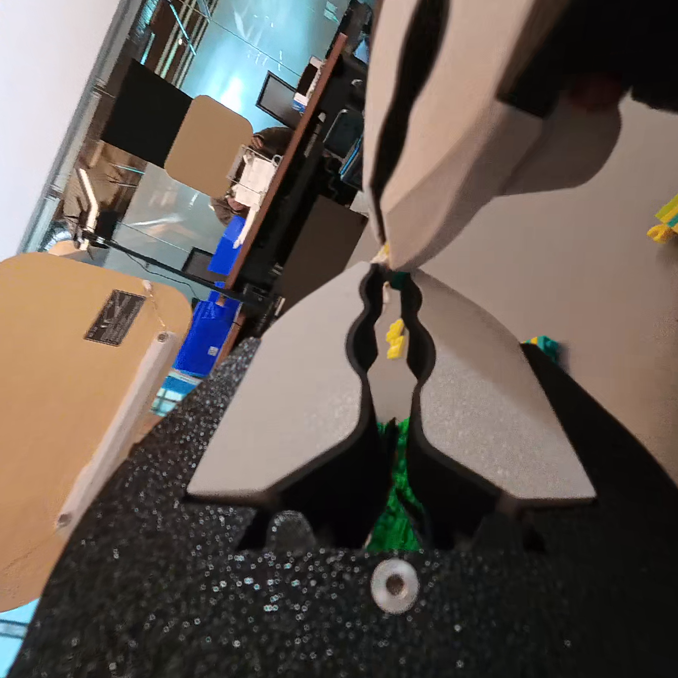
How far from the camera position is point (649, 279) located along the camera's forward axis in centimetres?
12.8

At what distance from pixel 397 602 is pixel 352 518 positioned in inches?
6.59

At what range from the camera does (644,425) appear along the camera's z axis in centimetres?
11.6

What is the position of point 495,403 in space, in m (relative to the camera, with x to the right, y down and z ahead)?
(0.031, 0.012, 0.077)

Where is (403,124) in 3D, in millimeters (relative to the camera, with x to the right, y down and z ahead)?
(18, -58, 104)

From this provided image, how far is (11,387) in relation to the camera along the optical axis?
482 millimetres

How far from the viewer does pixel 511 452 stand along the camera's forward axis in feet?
0.225

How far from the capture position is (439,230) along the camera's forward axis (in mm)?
99

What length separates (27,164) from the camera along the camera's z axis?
343.4 centimetres

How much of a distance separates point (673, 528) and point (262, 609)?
5.7 cm

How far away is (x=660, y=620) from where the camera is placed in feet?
0.158

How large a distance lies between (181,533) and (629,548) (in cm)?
6.3

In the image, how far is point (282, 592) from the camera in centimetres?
5.3

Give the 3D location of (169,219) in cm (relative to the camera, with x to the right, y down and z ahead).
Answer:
(-144.0, -108.2, 374.0)

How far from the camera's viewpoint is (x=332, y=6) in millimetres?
3397
